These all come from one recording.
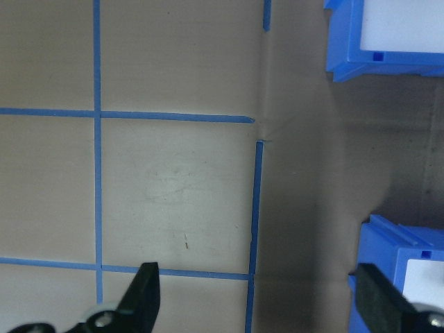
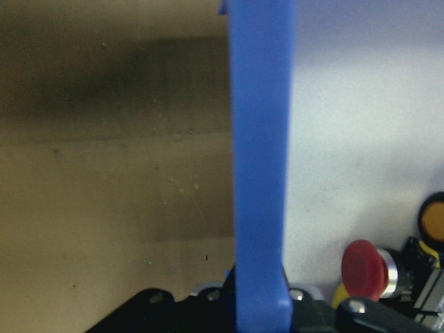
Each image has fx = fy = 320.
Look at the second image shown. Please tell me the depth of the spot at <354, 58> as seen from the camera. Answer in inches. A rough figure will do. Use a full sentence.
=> The camera's distance to the spot at <354, 58> comes out to 10 inches.
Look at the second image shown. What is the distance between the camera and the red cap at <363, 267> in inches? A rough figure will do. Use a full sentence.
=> Along the camera's viewing axis, the red cap at <363, 267> is 11 inches out.
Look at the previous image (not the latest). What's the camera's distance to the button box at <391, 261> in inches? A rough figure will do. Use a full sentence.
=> The distance between the lens and the button box at <391, 261> is 14 inches.
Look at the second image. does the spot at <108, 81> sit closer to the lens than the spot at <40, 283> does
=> Yes.
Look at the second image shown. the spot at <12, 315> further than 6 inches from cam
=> Yes.
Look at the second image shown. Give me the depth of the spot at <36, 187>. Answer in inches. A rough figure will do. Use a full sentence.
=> From where the picture was taken, the spot at <36, 187> is about 12 inches away.
